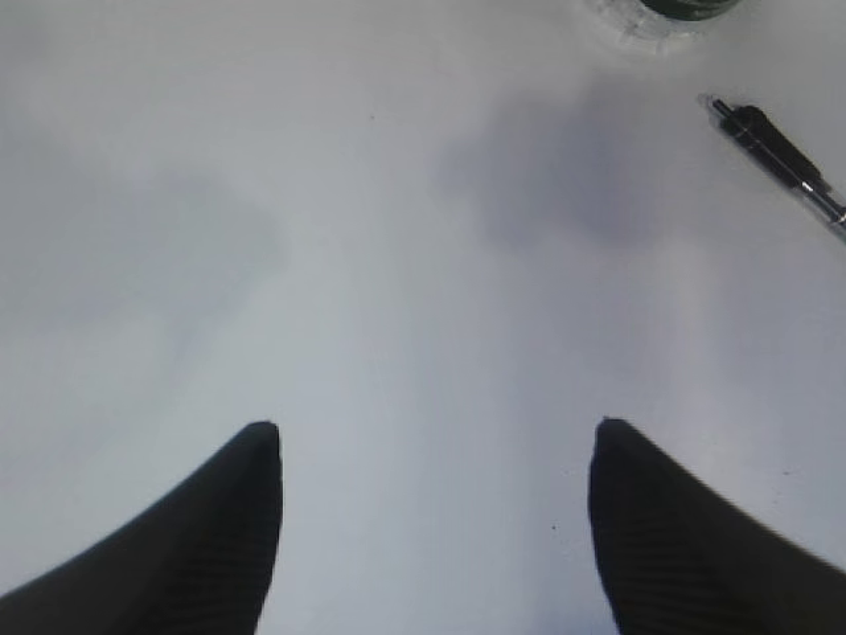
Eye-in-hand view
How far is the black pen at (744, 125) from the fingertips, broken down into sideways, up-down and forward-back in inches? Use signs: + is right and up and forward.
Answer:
+5.4, +1.6, +7.6
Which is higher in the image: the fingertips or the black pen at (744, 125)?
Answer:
the black pen at (744, 125)
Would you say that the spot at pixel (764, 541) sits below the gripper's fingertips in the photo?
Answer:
yes
